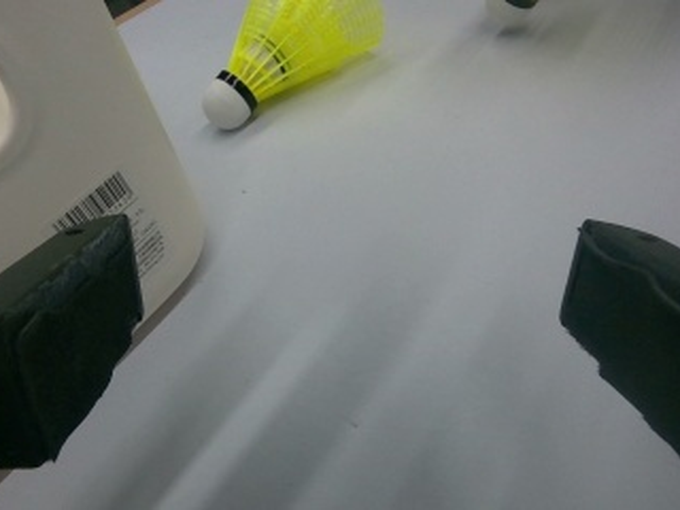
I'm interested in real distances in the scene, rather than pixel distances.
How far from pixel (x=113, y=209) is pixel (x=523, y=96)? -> roughly 0.194 metres
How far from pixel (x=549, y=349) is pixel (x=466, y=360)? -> roughly 0.024 metres
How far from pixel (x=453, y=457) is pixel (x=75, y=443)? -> roughly 0.118 metres
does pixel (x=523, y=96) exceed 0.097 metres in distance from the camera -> yes
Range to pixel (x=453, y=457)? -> roughly 0.124 metres
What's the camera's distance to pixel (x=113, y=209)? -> roughly 0.135 metres
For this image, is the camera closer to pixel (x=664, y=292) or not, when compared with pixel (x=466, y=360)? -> yes
